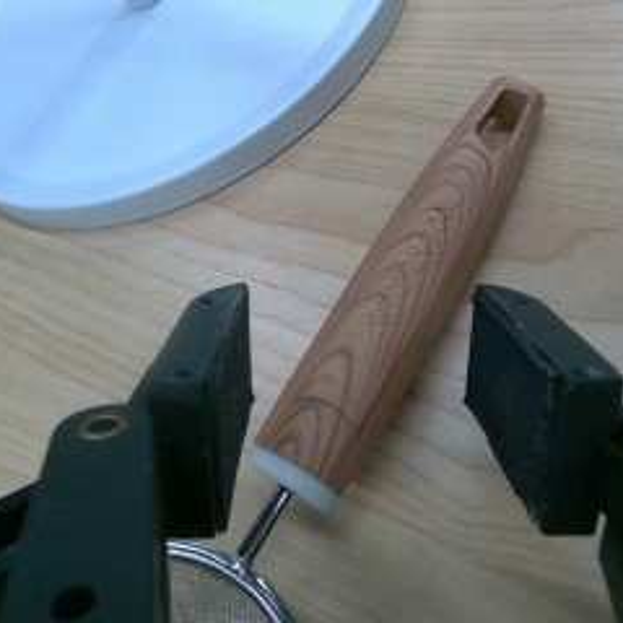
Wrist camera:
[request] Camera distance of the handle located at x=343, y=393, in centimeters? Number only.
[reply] 11.5
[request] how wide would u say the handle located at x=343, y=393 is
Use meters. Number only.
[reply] 0.023
